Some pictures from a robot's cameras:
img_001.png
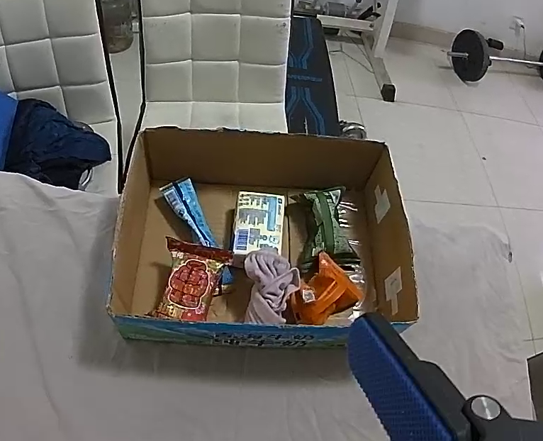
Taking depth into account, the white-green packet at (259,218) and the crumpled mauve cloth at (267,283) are 10 centimeters apart.
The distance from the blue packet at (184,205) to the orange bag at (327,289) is 21 centimeters.
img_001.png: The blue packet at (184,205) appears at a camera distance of 56 centimeters.
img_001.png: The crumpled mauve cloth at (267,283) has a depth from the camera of 48 centimeters.
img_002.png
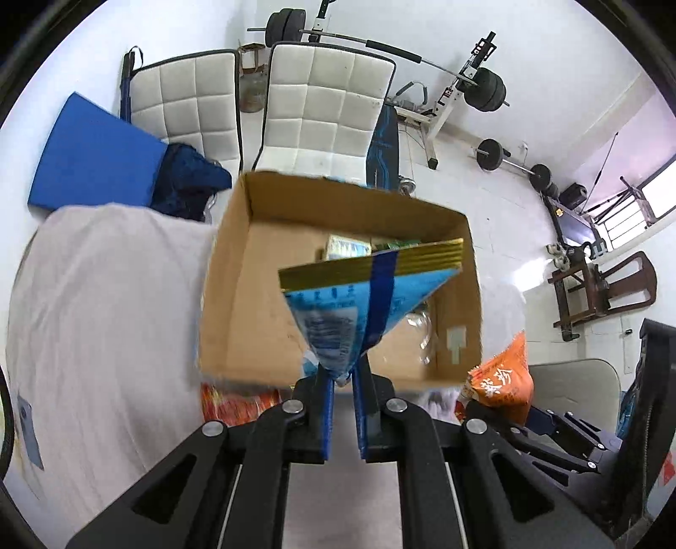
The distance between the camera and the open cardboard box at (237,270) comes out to 34 centimeters.
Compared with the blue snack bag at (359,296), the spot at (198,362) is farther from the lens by 16 centimeters.
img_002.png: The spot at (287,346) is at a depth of 34 centimeters.
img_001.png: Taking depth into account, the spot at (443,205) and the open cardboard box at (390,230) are 120 centimeters apart.
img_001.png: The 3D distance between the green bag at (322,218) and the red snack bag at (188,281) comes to 18 centimeters.
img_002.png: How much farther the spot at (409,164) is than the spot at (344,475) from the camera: 124 centimeters.
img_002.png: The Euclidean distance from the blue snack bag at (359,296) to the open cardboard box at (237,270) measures 32 centimeters.
